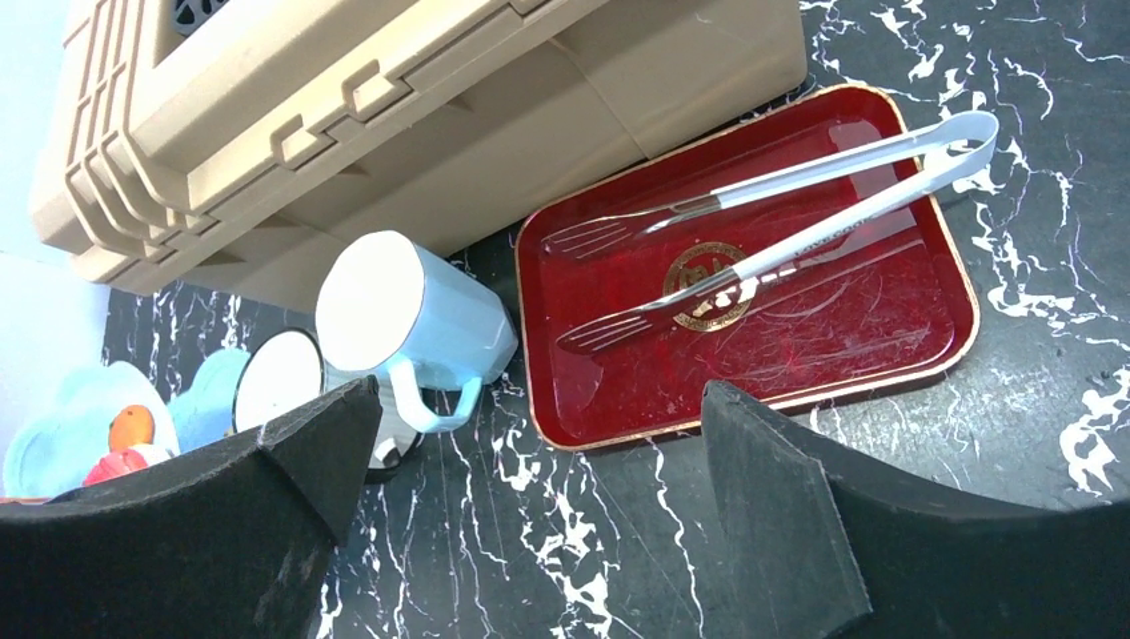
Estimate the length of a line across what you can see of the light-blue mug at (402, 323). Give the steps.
Actual size ≈ 11.5 cm
Edge pixels: (330, 272), (485, 383)
Apparent size = sqrt((485 - 330)^2 + (383 - 272)^2) = 191 px
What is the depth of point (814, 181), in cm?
30.7
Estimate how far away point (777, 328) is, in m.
0.316
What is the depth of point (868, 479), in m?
0.080
